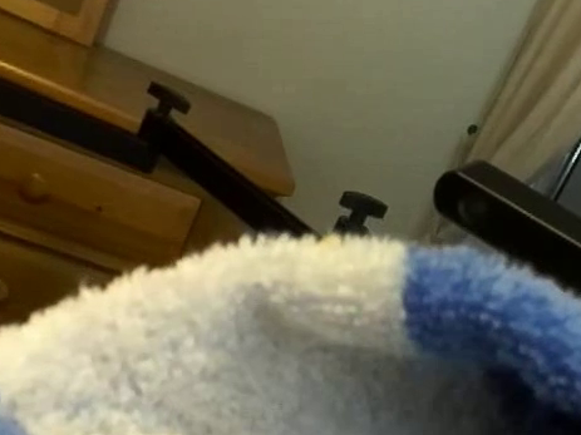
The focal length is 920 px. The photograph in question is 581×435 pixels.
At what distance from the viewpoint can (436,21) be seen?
2.065 m

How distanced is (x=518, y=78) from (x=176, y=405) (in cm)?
192.9

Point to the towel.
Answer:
(217, 354)

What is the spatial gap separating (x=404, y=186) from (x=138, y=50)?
0.652m

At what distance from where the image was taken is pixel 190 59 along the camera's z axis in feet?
6.740

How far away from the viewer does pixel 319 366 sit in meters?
0.147

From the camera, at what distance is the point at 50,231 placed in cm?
170.5

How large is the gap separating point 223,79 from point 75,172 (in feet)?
1.658

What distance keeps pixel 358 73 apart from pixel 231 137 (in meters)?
0.424

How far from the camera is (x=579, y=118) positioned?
1678 mm

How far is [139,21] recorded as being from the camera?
2.020m

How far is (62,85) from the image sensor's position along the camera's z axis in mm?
1611

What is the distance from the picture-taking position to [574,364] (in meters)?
0.128

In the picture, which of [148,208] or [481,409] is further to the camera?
[148,208]

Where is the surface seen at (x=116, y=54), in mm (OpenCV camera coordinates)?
(-343, -327, 1998)

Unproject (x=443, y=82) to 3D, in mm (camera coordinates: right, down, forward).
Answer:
(352, -310, 2110)
